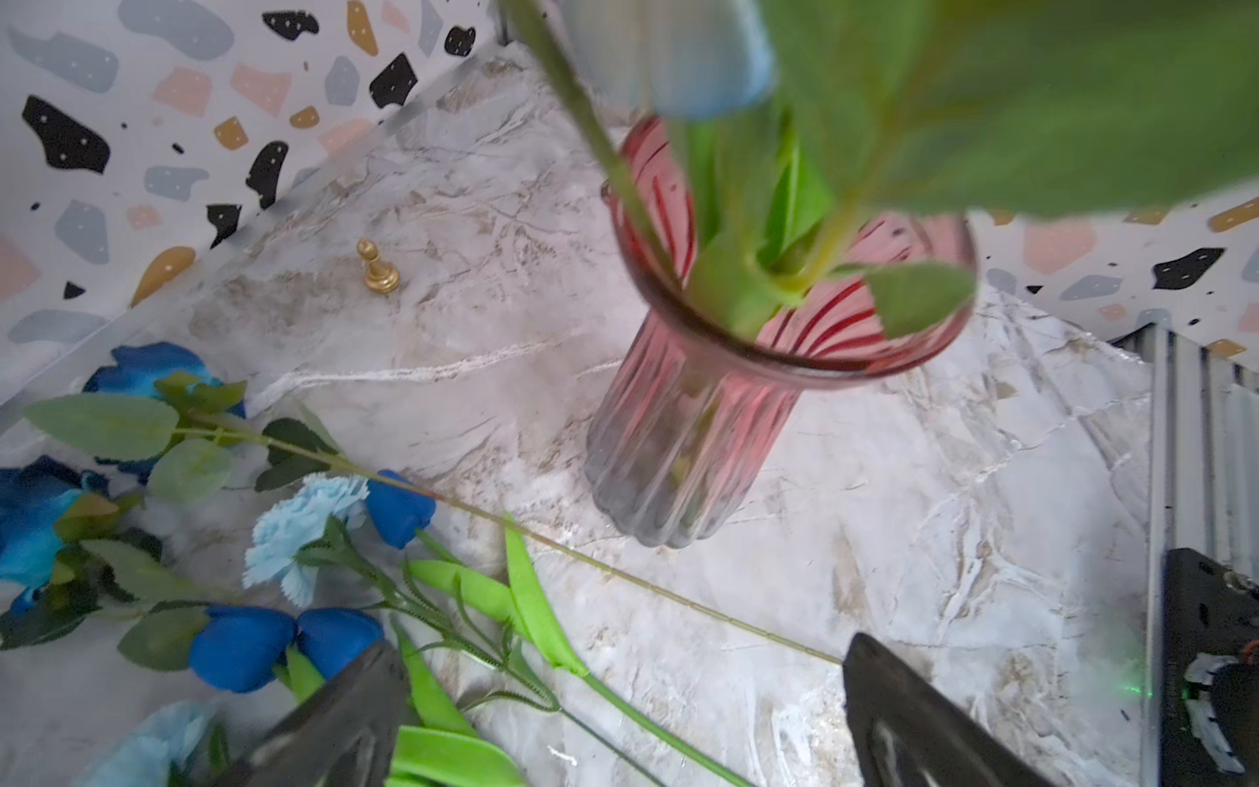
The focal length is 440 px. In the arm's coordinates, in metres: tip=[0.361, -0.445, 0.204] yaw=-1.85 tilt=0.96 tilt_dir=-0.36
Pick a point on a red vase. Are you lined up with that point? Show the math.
Red vase: at (701, 397)
Spot straight below the gripper: (590, 657)
Gap right in the picture ~ 0.031 m
Gap up in the picture ~ 0.076 m
Picture right, in the arm's axes = (cos(yaw), sin(yaw)) = (cos(-1.85), sin(-1.85)) = (-0.276, -0.961)
Picture up, in the arm's axes = (-sin(yaw), cos(yaw)) = (0.961, -0.276)
Move = gap right * picture right + gap up * picture up = 0.031 * (-0.276, -0.961) + 0.076 * (0.961, -0.276) = (0.064, -0.051) m
Goal = tip + move = (0.361, -0.445) + (0.064, -0.051) = (0.425, -0.496) m
Distance to move = sqrt(0.064**2 + (-0.051)**2) = 0.082 m
Lined up (within 0.02 m)? 0.082 >= 0.02, so no
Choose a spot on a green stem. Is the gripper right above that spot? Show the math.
Green stem: at (605, 692)
Spot straight below the gripper: (590, 657)
Gap right in the picture ~ 0.009 m
Gap up in the picture ~ -0.017 m
Picture right, in the arm's axes = (cos(yaw), sin(yaw)) = (cos(-1.85), sin(-1.85)) = (-0.276, -0.961)
Picture up, in the arm's axes = (-sin(yaw), cos(yaw)) = (0.961, -0.276)
Move = gap right * picture right + gap up * picture up = 0.009 * (-0.276, -0.961) + (-0.017) * (0.961, -0.276) = (-0.019, -0.004) m
Goal = tip + move = (0.361, -0.445) + (-0.019, -0.004) = (0.342, -0.449) m
Distance to move = sqrt((-0.019)**2 + (-0.004)**2) = 0.019 m
Lined up (within 0.02 m)? 0.019 < 0.02, so yes
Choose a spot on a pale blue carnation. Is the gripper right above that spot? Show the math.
Pale blue carnation: at (290, 526)
Spot straight below the gripper: (590, 657)
Gap right in the picture ~ -0.154 m
Gap up in the picture ~ 0.056 m
Picture right, in the arm's axes = (cos(yaw), sin(yaw)) = (cos(-1.85), sin(-1.85)) = (-0.276, -0.961)
Picture up, in the arm's axes = (-sin(yaw), cos(yaw)) = (0.961, -0.276)
Move = gap right * picture right + gap up * picture up = -0.154 * (-0.276, -0.961) + 0.056 * (0.961, -0.276) = (0.096, 0.133) m
Goal = tip + move = (0.361, -0.445) + (0.096, 0.133) = (0.457, -0.312) m
Distance to move = sqrt(0.096**2 + 0.133**2) = 0.164 m
Lined up (within 0.02 m)? 0.164 >= 0.02, so no
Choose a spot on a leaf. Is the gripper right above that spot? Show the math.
Leaf: at (190, 473)
Spot straight below the gripper: (590, 657)
Gap right in the picture ~ -0.223 m
Gap up in the picture ~ 0.085 m
Picture right, in the arm's axes = (cos(yaw), sin(yaw)) = (cos(-1.85), sin(-1.85)) = (-0.276, -0.961)
Picture up, in the arm's axes = (-sin(yaw), cos(yaw)) = (0.961, -0.276)
Move = gap right * picture right + gap up * picture up = -0.223 * (-0.276, -0.961) + 0.085 * (0.961, -0.276) = (0.143, 0.191) m
Goal = tip + move = (0.361, -0.445) + (0.143, 0.191) = (0.504, -0.254) m
Distance to move = sqrt(0.143**2 + 0.191**2) = 0.239 m
Lined up (within 0.02 m)? 0.239 >= 0.02, so no
